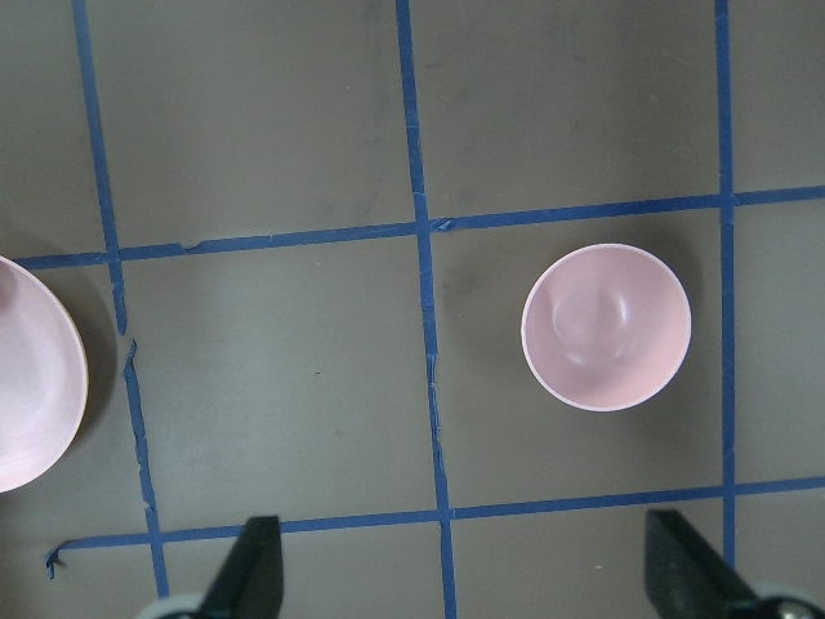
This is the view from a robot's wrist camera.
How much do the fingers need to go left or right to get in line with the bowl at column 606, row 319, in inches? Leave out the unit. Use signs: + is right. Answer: +5.3
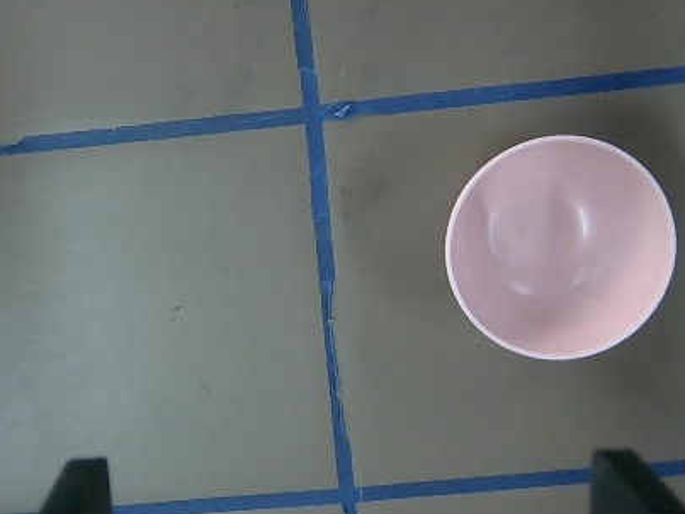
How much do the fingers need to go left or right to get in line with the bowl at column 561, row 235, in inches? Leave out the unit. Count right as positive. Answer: +5.7
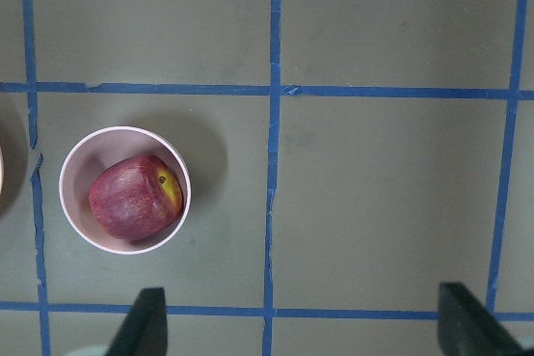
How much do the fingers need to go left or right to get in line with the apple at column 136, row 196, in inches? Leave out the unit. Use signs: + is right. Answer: -5.0
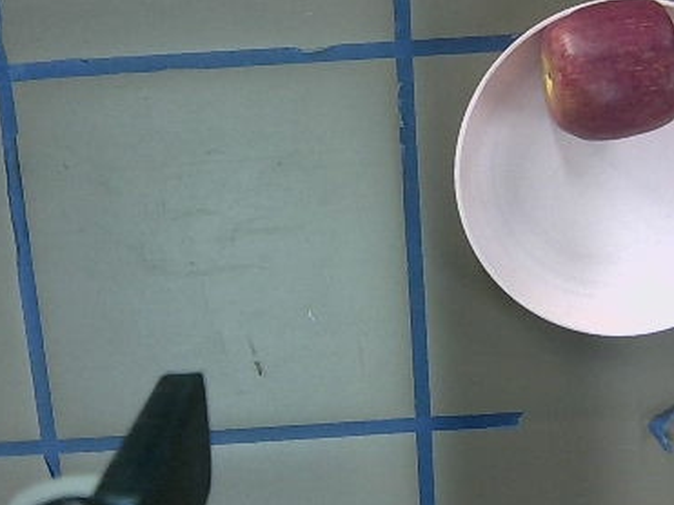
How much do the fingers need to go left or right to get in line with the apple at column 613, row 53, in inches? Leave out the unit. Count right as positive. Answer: +3.5
